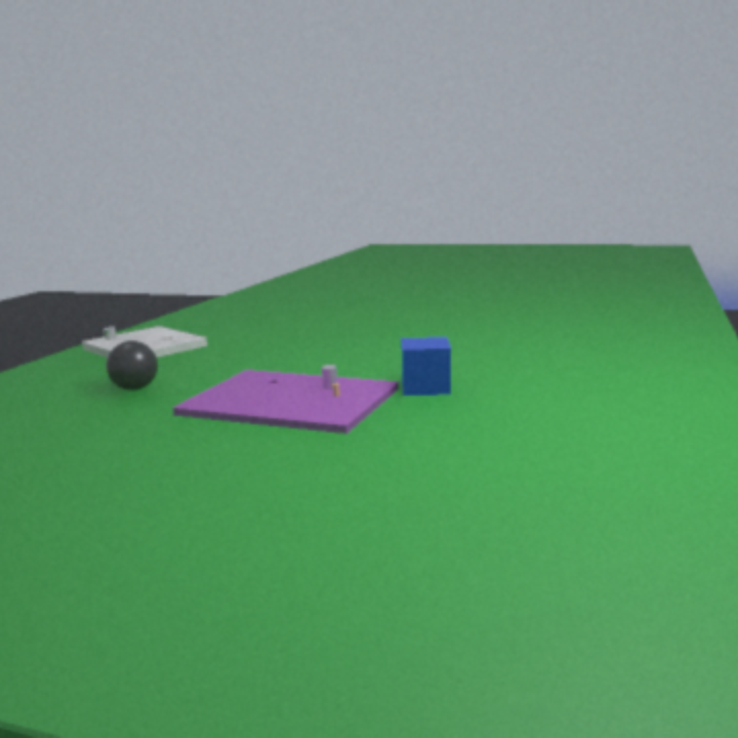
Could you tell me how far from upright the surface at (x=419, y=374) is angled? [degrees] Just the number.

0

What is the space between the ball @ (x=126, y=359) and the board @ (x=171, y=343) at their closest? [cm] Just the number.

10.0

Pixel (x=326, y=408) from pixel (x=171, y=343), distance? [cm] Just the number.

37.4

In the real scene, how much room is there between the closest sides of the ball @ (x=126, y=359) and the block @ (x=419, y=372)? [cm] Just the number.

27.5

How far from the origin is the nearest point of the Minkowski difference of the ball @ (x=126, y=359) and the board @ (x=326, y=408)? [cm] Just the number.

7.3

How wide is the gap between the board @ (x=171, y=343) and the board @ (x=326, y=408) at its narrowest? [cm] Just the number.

17.6

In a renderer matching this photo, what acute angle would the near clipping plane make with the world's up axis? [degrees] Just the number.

15

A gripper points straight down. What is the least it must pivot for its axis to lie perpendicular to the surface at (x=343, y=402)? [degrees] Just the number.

2

